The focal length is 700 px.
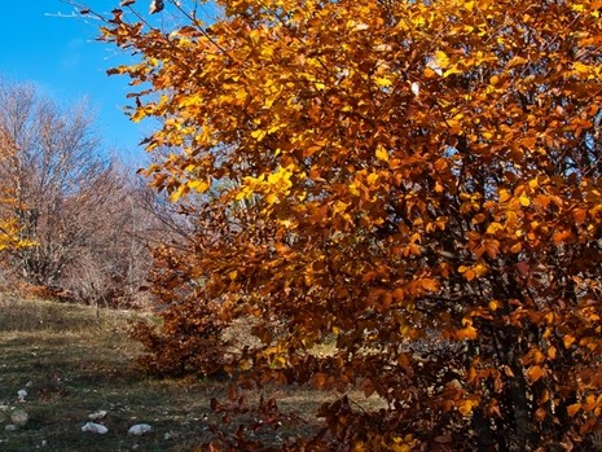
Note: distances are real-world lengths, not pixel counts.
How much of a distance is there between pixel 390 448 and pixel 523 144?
1.72 metres

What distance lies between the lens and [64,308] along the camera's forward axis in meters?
16.1

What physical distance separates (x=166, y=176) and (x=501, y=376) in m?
2.03

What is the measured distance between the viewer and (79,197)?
2303 cm

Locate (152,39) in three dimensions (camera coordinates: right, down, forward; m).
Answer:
(-0.75, -0.94, 3.48)

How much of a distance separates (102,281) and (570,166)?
16.6m

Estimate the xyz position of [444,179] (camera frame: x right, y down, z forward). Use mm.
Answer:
(614, -202, 3107)

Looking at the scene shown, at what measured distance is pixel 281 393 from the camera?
9371 mm

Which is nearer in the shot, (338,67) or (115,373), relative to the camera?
(338,67)

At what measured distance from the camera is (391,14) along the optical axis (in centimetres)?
336

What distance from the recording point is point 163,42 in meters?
3.45

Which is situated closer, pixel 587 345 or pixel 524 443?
pixel 587 345

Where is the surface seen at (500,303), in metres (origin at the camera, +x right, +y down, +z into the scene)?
(0.92, 0.36, 3.38)

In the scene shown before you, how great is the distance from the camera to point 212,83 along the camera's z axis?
3.36m

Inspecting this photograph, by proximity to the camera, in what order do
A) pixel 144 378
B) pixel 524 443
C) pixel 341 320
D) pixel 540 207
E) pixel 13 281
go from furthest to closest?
pixel 13 281
pixel 144 378
pixel 524 443
pixel 341 320
pixel 540 207

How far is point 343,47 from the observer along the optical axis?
3.16 meters

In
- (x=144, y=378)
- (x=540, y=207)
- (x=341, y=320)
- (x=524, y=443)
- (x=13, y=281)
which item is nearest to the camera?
(x=540, y=207)

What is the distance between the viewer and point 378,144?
3042mm

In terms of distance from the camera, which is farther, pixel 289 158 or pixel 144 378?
pixel 144 378

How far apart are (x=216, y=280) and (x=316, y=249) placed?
573mm

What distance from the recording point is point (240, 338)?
12.2 metres

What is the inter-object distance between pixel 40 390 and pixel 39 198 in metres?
15.4

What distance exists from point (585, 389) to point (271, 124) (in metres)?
1.74
